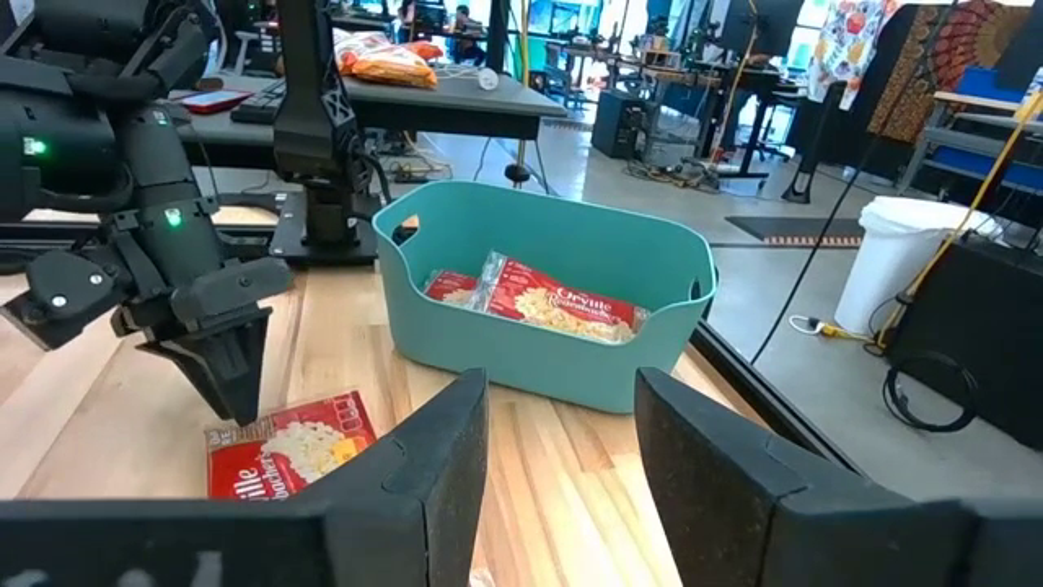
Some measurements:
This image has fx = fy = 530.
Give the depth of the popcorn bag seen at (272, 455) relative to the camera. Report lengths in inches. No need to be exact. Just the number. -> 14
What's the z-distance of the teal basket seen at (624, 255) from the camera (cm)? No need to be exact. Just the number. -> 53
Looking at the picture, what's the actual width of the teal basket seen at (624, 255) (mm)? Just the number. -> 240
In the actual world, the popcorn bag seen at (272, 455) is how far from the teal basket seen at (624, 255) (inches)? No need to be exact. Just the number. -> 14
